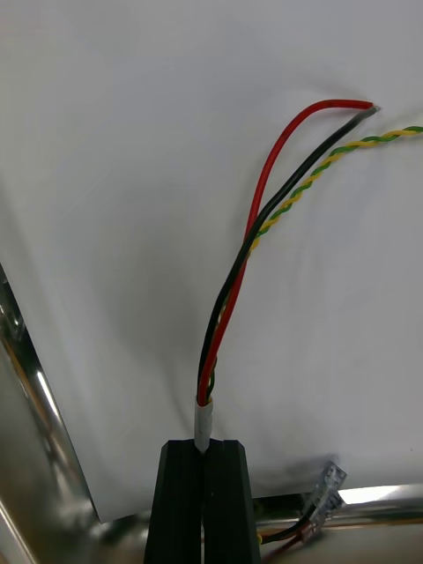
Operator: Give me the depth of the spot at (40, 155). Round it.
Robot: ~10 centimeters
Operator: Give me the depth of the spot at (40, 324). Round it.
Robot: ~12 centimeters
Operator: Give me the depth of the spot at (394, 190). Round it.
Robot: ~10 centimeters
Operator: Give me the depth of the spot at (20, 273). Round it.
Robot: ~11 centimeters
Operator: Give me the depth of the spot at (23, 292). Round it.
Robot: ~12 centimeters
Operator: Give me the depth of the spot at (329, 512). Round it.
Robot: ~14 centimeters
